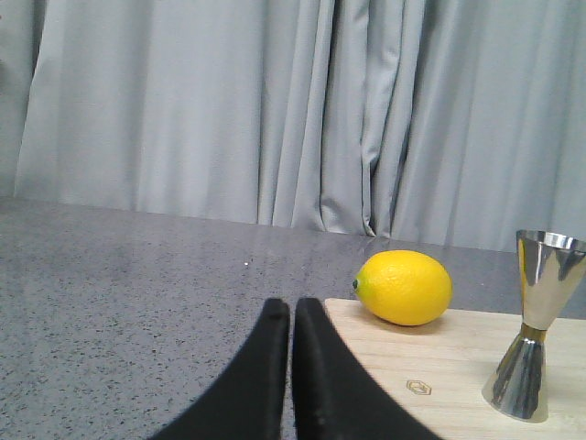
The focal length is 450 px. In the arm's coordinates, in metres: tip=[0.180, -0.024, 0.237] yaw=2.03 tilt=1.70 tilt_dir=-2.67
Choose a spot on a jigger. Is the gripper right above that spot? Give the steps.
Jigger: pixel (537, 325)
Spot straight below the gripper: below the picture
Gap right in the picture ≈ 0.171 m
Gap up in the picture ≈ 0.160 m
Picture right, in the arm's axes = (cos(yaw), sin(yaw)) = (cos(2.03), sin(2.03)) = (-0.443, 0.896)
Picture up, in the arm's axes = (-sin(yaw), cos(yaw)) = (-0.896, -0.443)
Move = gap right × picture right + gap up × picture up = 0.171 × (-0.443, 0.896) + 0.160 × (-0.896, -0.443) = (-0.219, 0.082) m
New position = tip + move = (0.180, -0.024) + (-0.219, 0.082) = (-0.039, 0.058) m
Distance to move = √((-0.219)² + 0.082²) = 0.234 m
Lined up (within 0.02 m)? 0.234 ≥ 0.02, so no
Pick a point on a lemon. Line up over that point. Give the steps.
Lemon: pixel (403, 287)
Spot straight below the gripper: below the picture
Gap right in the picture ≈ 0.107 m
Gap up in the picture ≈ 0.242 m
Picture right, in the arm's axes = (cos(yaw), sin(yaw)) = (cos(2.03), sin(2.03)) = (-0.443, 0.896)
Picture up, in the arm's axes = (-sin(yaw), cos(yaw)) = (-0.896, -0.443)
Move = gap right × picture right + gap up × picture up = 0.107 × (-0.443, 0.896) + 0.242 × (-0.896, -0.443) = (-0.264, -0.011) m
New position = tip + move = (0.180, -0.024) + (-0.264, -0.011) = (-0.084, -0.035) m
Distance to move = √((-0.264)² + (-0.011)²) = 0.264 m
Already lined up (within 0.02 m)? 0.264 ≥ 0.02, so no
